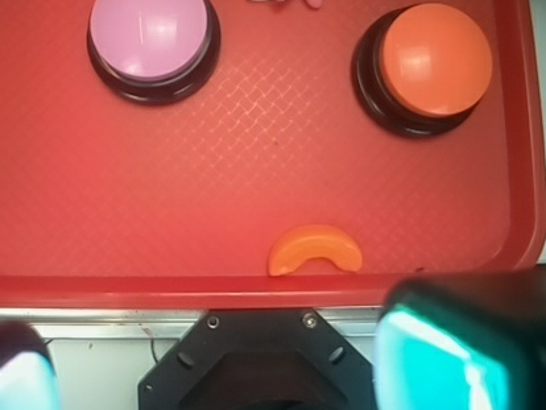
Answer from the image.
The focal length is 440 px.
camera-to-pink button located at (152,25) distance ... 247 millimeters
distance from camera to the red tray located at (218,239) ... 281 millimeters
the point at (127,284) or the point at (485,12) farther away ... The point at (485,12)
